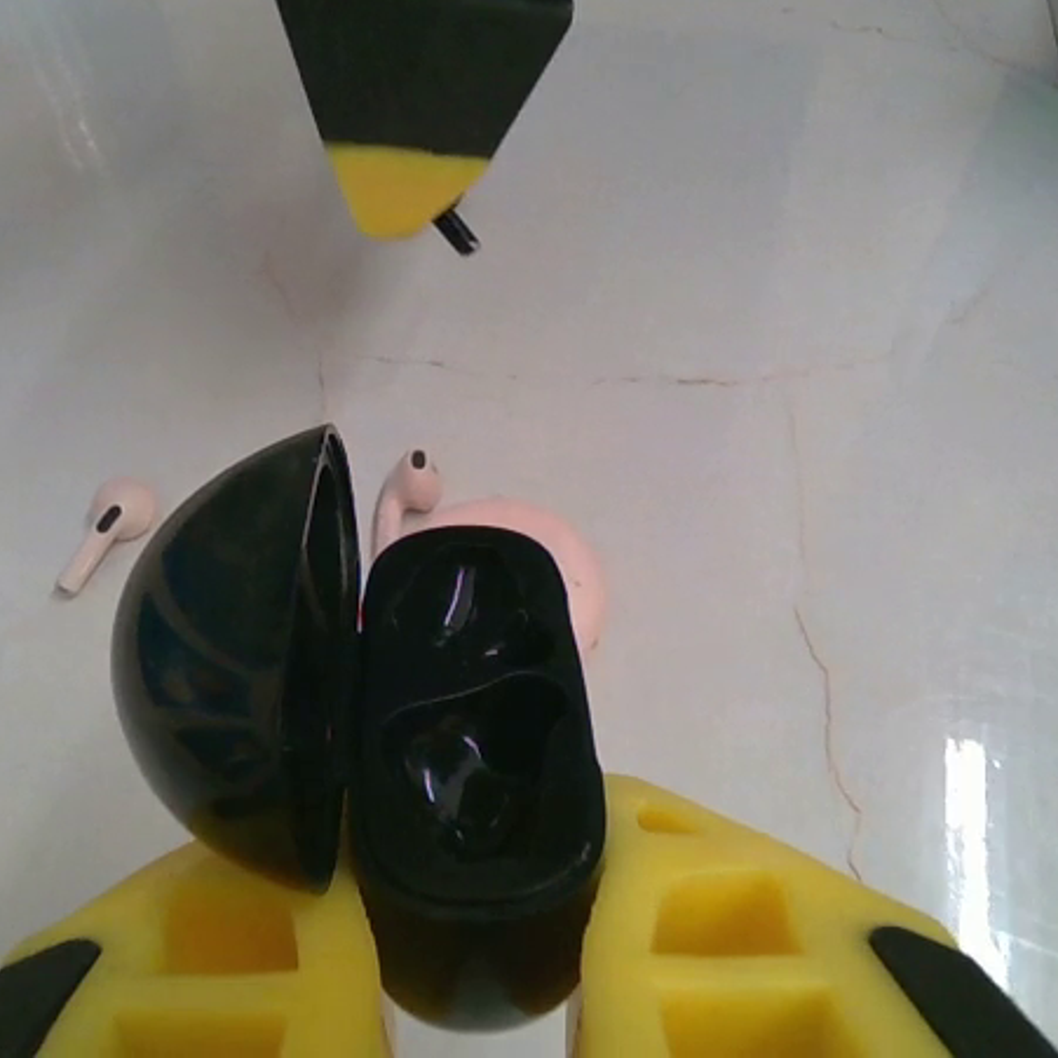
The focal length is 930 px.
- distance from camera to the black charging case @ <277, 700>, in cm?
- 6.4 cm
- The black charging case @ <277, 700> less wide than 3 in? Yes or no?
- yes
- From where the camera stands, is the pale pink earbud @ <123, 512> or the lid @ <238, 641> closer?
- the lid
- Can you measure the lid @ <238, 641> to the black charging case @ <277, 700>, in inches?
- 0.2 in
